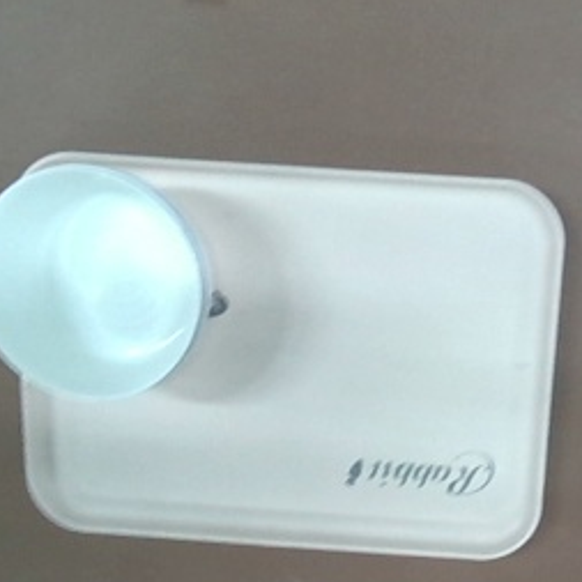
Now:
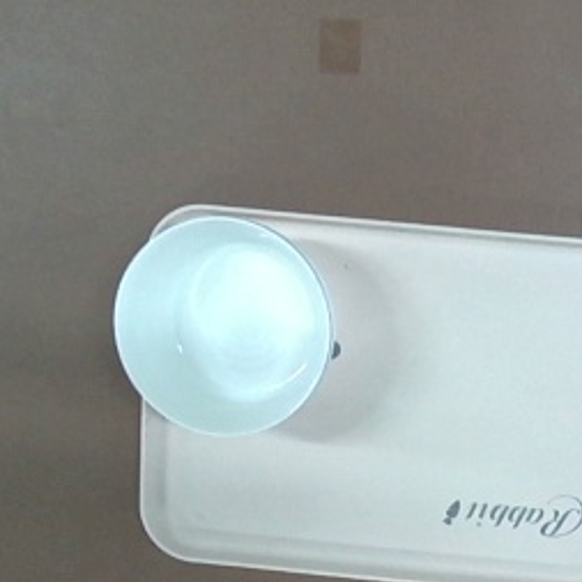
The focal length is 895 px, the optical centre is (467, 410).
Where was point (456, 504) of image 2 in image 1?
[358, 464]
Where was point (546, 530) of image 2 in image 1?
[453, 488]
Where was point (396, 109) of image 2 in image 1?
[272, 42]
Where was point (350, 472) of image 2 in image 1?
[246, 433]
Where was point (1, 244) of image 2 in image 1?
out of view
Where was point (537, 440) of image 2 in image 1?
[439, 394]
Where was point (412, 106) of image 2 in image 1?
[289, 39]
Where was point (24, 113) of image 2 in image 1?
out of view
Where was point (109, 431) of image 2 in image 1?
out of view
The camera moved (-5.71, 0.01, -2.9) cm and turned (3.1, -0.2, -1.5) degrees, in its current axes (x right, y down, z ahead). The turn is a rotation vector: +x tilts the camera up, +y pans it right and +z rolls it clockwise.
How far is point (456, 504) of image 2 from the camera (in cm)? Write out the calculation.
Same point in image 1: (358, 464)
Lens distortion: small
Without the rotation = (358, 464) rotated by (-3.1, 0.2, 1.5) degrees = (359, 510)
Shift in x = 359 - 456 = -97 px
Pixels from centre = 359 - 467 = -108 px
Depth = (focal length × move right - pixels from centre × move ahead) / shift = (895 × (-5.71) - (-108) × (-2.9)) / (-97) = (-5110.45 - 313.2) / (-97) = -5423.65 / (-97) = 55.9 cm
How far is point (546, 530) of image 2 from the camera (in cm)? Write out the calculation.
Same point in image 1: (453, 488)
Lens distortion: small
Without the rotation = (453, 488) rotated by (-3.1, 0.2, 1.5) degrees = (453, 537)
Shift in x = 453 - 546 = -93 px
Pixels from centre = 453 - 467 = -14 px
Depth = (focal length × move right - pixels from centre × move ahead) / shift = (895 × (-5.71) - (-14) × (-2.9)) / (-93) = (-5110.45 - 40.6) / (-93) = -5151.05 / (-93) = 55.4 cm
